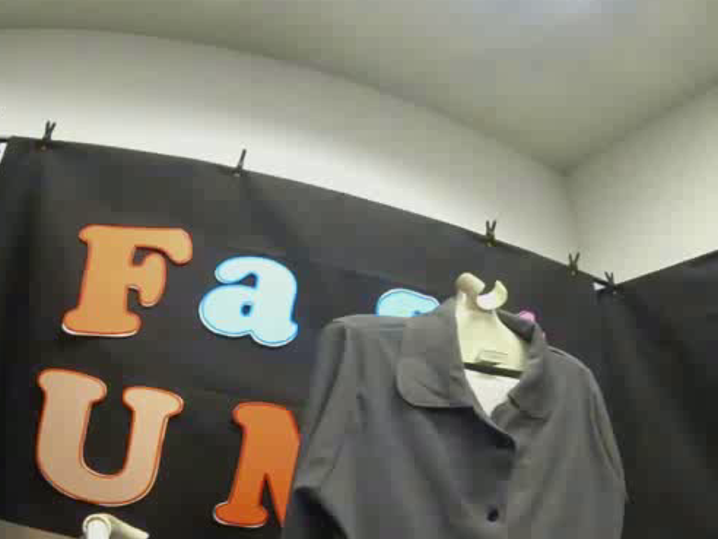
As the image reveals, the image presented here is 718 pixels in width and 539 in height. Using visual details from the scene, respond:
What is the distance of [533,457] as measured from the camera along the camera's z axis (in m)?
0.534

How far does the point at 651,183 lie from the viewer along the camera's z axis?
7.516 ft

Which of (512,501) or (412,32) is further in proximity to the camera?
(412,32)

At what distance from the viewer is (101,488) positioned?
82.7 cm

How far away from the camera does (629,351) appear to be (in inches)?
59.82

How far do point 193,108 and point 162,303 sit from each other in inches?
55.74

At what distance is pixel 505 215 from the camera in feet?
8.259

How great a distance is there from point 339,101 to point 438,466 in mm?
2357

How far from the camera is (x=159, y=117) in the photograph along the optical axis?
196.4cm

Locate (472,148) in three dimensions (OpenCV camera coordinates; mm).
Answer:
(673, -833, 2693)

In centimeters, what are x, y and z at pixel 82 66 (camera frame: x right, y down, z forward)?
(-130.2, -130.3, 196.6)

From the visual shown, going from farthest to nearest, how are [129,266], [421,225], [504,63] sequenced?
[504,63] → [421,225] → [129,266]

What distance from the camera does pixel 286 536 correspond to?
1.343 feet

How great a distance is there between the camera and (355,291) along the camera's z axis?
4.158 feet

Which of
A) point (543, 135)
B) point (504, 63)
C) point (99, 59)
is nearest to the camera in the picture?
point (99, 59)

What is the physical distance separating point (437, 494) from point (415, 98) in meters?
2.653

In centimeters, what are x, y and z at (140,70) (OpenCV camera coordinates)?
(-101.2, -122.9, 207.1)

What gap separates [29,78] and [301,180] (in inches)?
66.77

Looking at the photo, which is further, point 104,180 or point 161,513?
point 104,180

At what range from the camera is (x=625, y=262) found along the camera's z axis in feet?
7.531

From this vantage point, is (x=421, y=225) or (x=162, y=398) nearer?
(x=162, y=398)

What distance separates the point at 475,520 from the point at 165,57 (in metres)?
2.622

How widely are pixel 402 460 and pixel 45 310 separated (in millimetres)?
933
